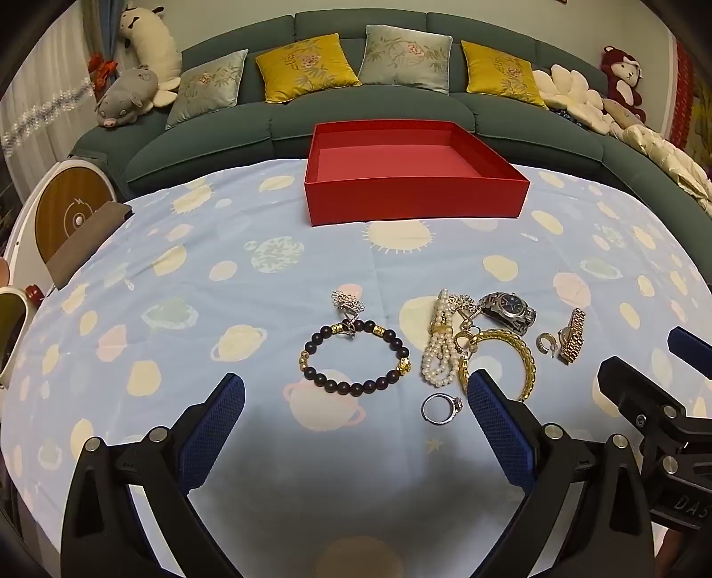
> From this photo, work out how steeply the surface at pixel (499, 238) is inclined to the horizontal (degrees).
0
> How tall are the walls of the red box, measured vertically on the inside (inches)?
1.8
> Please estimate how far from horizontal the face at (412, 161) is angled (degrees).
1
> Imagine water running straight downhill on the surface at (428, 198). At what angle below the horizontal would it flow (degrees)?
89
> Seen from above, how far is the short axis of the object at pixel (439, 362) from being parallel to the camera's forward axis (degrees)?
80
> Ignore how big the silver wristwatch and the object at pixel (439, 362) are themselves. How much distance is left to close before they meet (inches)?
0.8
